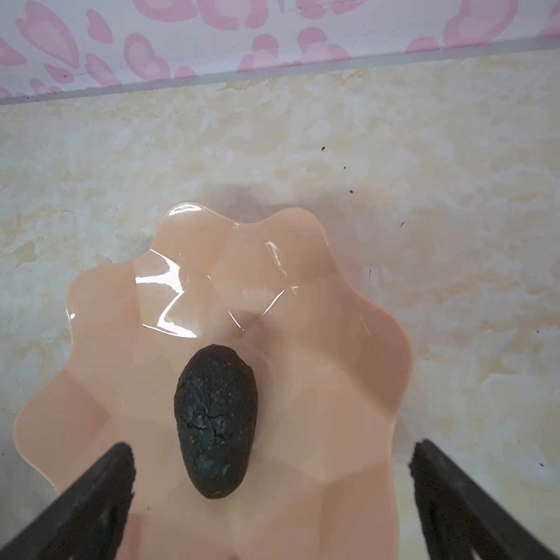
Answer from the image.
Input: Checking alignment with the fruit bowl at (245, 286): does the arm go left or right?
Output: Left.
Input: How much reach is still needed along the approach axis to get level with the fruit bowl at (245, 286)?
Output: 15.9 centimetres.
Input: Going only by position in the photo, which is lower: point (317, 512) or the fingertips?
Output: Point (317, 512).
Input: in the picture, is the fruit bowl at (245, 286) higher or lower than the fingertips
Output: Higher.
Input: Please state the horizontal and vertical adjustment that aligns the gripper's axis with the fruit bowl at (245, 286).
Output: Left 1.6 centimetres, down 3.1 centimetres.
